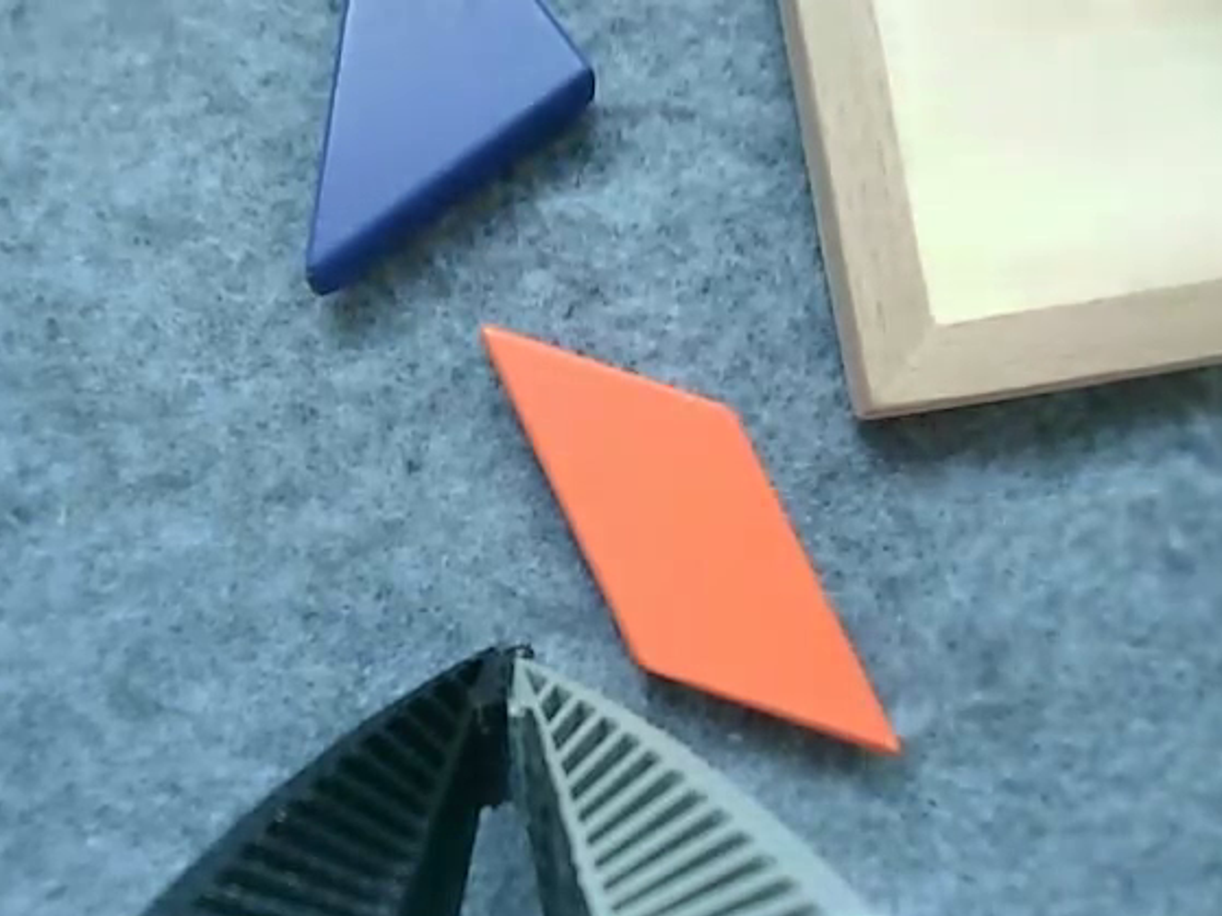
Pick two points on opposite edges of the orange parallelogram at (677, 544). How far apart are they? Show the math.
Actual size ≈ 2.5 cm
Endpoints: (598, 584), (776, 496)
Size in pixels = √((776 - 598)² + (584 - 496)²) = 199 px
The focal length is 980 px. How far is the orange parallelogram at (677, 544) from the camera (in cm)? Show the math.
Distance = focal length · actual size / size in pixels = 980 · 2.5 / 199 = 12.3 cm
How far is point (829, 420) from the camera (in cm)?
13.2
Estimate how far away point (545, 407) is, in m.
0.124
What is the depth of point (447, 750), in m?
0.105
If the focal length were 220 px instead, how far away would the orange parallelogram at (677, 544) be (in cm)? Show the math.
Distance = focal length · actual size / size in pixels = 220 · 2.5 / 199 = 2.8 cm
